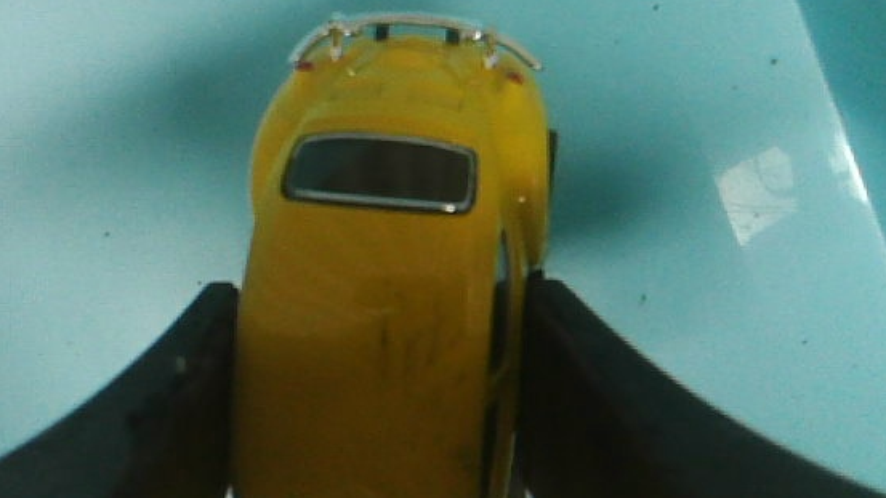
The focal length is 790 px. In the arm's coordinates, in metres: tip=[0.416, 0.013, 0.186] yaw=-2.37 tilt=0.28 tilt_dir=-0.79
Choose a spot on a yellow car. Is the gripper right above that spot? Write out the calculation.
Yellow car: at (401, 180)
Where the gripper would land: (379, 379)
Error right in the picture ≈ 0.002 m
Error up in the picture ≈ 0.030 m
Picture right, in the arm's axes = (cos(yaw), sin(yaw)) = (cos(-2.37), sin(-2.37)) = (-0.717, -0.697)
Picture up, in the arm's axes = (-sin(yaw), cos(yaw)) = (0.697, -0.717)
Move = error right × picture right + error up × picture up = 0.002 × (-0.717, -0.697) + 0.030 × (0.697, -0.717) = (0.019, -0.023) m
Goal = tip + move = (0.416, 0.013) + (0.019, -0.023) = (0.435, -0.010) m
Distance to move = √(0.019² + (-0.023)²) = 0.030 m
Lined up (within 0.02 m)? 0.030 ≥ 0.02, so no
